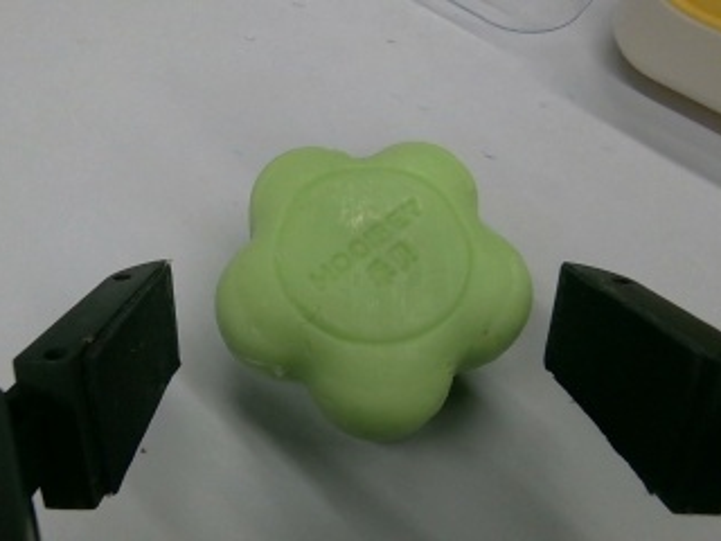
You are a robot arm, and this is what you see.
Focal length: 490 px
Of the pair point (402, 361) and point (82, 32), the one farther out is point (82, 32).
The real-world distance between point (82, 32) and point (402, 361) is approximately 0.161 meters.
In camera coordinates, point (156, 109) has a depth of 0.151 meters.
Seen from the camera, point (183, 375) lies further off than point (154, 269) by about 0.036 meters.
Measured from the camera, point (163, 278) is 0.086 meters away.
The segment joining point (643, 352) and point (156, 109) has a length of 0.146 meters.
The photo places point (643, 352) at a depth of 0.078 meters.
